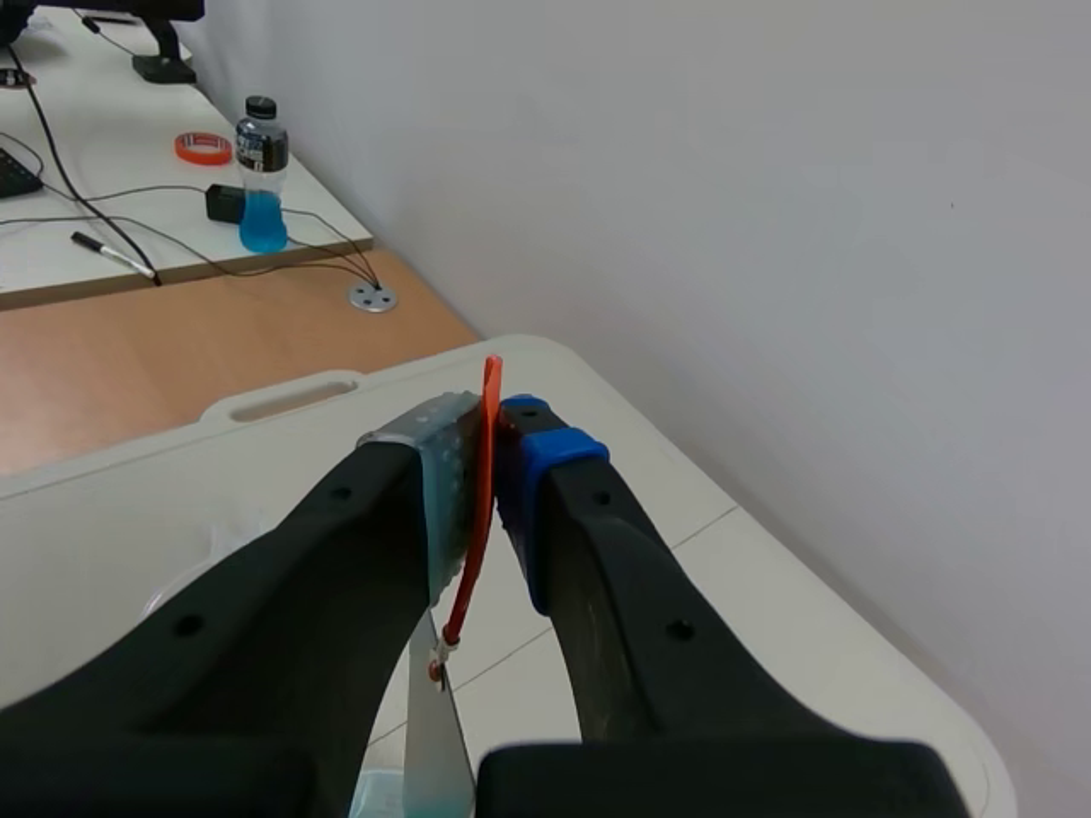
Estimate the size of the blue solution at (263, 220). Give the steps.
Physical size ≈ 9.0 cm
Edge pixels: (263, 191), (263, 253)
Size in the image = 253 - 191 = 62 px
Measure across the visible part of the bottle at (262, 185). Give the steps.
Physical size ≈ 22.1 cm
Edge pixels: (262, 97), (262, 251)
Size in the image = 251 - 97 = 154 px
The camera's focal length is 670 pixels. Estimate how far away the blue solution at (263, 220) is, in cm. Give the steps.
Distance from the camera = focal length * physical size / size in the image = 670 * 9.0 / 62 = 97.3 cm
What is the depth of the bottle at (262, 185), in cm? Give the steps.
Distance from the camera = focal length * physical size / size in the image = 670 * 22.1 / 154 = 96.1 cm
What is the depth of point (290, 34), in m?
1.13
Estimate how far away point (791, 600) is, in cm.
51.8
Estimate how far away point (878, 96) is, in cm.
52.6
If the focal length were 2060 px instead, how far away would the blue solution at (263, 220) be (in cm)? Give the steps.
Distance from the camera = focal length * physical size / size in the image = 2060 * 9.0 / 62 = 299.0 cm
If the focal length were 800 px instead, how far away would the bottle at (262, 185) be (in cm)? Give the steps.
Distance from the camera = focal length * physical size / size in the image = 800 * 22.1 / 154 = 114.8 cm
